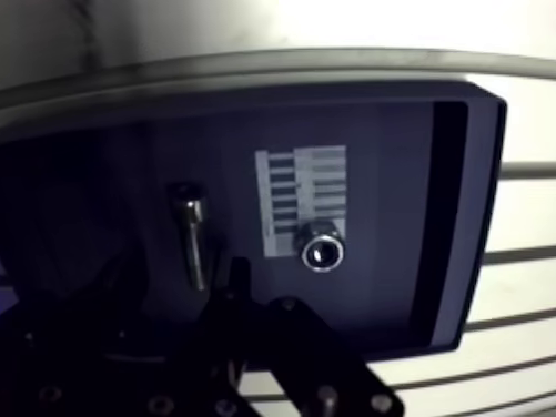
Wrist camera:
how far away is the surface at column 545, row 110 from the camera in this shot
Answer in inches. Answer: 6.5 inches
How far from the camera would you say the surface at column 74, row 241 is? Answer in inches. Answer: 7.2 inches
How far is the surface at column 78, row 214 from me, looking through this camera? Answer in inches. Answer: 6.9 inches
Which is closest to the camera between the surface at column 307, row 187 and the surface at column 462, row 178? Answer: The surface at column 462, row 178
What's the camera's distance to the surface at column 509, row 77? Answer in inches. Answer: 6.2 inches
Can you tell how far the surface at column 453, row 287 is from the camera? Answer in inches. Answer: 6.9 inches
